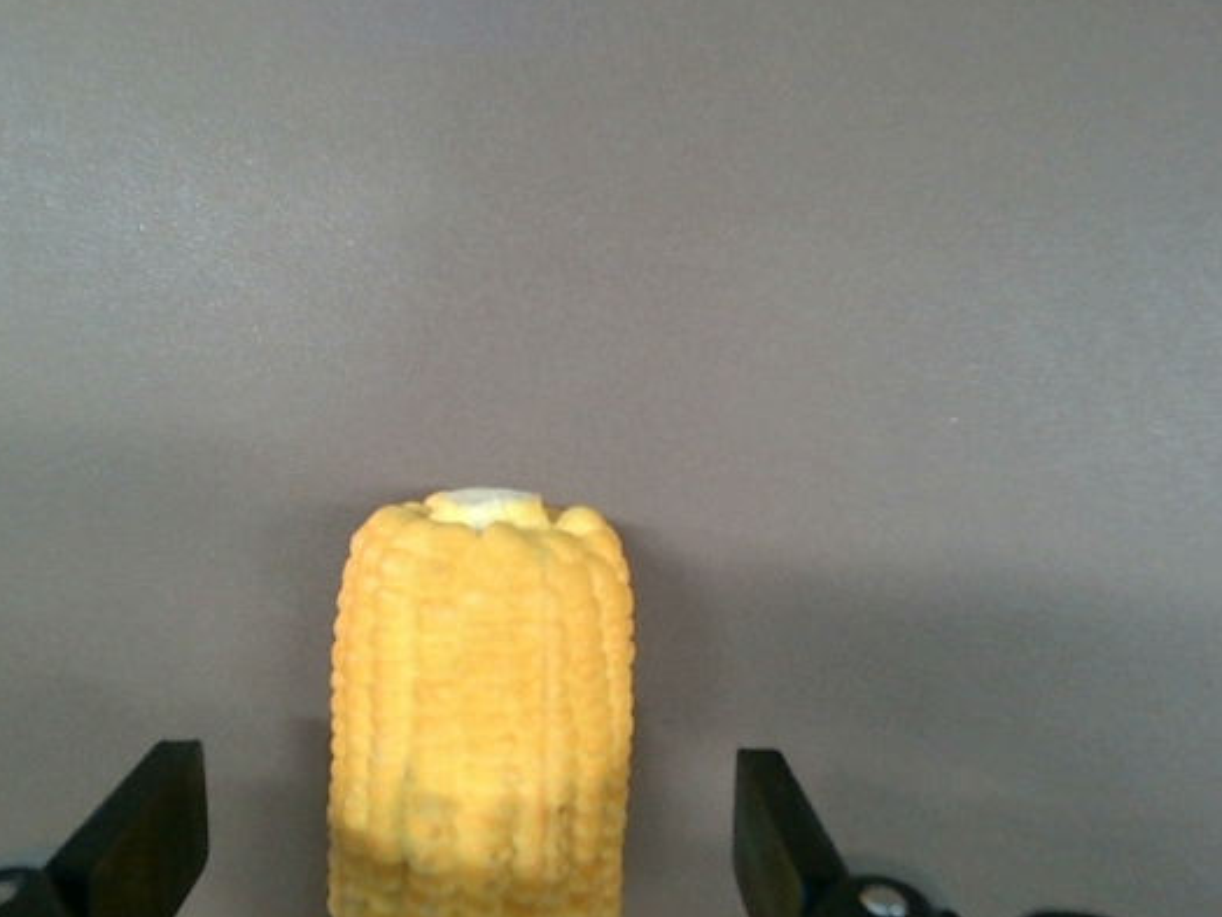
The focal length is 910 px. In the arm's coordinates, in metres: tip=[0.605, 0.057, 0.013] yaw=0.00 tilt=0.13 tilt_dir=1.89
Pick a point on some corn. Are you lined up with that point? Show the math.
Corn: at (481, 715)
Spot straight below the gripper: (478, 768)
Error right in the image ≈ 0.004 m
Error up in the image ≈ 0.018 m
Image right, in the arm's axes = (cos(yaw), sin(yaw)) = (cos(0.00), sin(0.00)) = (1.000, 0.000)
Image up, in the arm's axes = (-sin(yaw), cos(yaw)) = (0.000, 1.000)
Move = error right · image right + error up · image up = 0.004 · (1.000, 0.000) + 0.018 · (0.000, 1.000) = (0.004, 0.018) m
New position = tip + move = (0.605, 0.057) + (0.004, 0.018) = (0.609, 0.075) m
Length of the move = √(0.004² + 0.018²) = 0.018 m
Lined up (within 0.02 m)? 0.018 < 0.02, so yes
